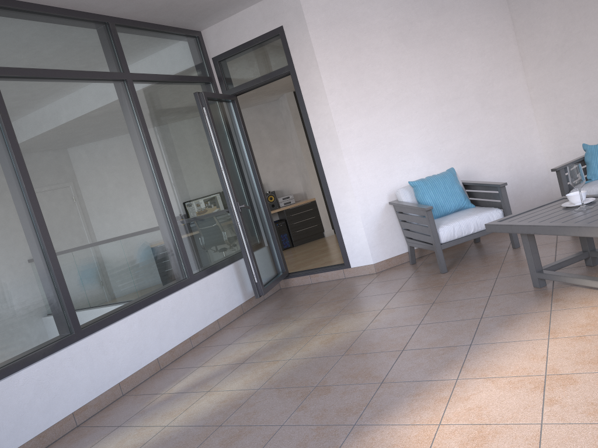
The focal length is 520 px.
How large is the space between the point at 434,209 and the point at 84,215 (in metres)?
3.00

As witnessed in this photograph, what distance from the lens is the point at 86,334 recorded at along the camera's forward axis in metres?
3.60

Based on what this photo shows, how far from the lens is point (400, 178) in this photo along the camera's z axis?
5.24 meters

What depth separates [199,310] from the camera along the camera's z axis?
15.0 feet

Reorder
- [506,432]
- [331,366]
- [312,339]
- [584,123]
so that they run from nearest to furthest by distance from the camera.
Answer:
[506,432] < [331,366] < [312,339] < [584,123]

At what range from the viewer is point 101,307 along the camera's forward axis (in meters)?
3.78

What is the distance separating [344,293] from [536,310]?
1.96 meters

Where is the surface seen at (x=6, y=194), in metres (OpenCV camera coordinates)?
(-1.89, -0.19, 3.34)

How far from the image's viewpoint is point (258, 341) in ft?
13.3

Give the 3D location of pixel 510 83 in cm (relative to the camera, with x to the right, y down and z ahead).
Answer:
(228, -151, 559)

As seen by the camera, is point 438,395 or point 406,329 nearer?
point 438,395

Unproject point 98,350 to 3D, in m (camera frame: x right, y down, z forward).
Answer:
(-1.40, 0.89, 3.62)

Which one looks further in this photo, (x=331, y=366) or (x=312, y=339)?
(x=312, y=339)

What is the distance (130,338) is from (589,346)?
301cm

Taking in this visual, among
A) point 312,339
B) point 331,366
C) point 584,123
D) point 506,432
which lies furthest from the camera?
point 584,123

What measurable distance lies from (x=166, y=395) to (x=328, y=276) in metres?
2.38

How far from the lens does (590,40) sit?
478cm

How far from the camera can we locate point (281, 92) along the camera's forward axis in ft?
29.7

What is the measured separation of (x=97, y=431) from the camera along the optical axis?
3194 millimetres

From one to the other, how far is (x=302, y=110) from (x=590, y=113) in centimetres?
279

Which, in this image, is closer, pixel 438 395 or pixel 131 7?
pixel 438 395

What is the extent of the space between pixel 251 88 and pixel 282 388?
3.39 m

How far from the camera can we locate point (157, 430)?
9.69 feet
